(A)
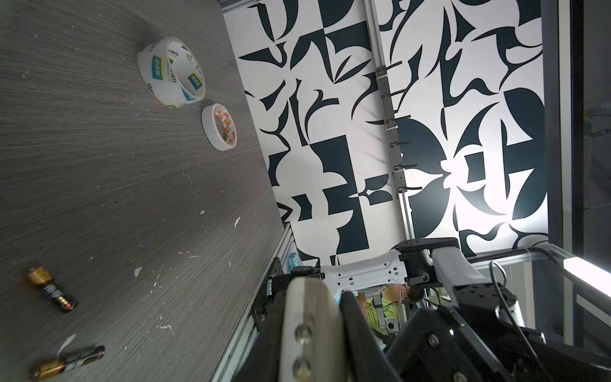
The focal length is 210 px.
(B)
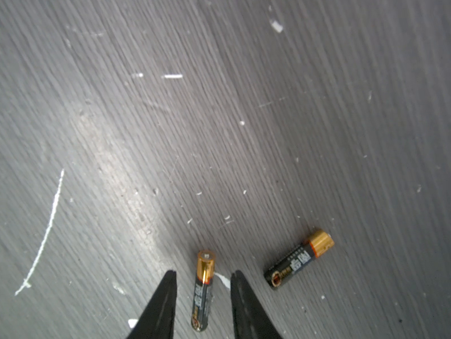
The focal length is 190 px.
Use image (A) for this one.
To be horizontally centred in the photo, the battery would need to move right.
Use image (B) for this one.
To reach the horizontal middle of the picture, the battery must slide left.
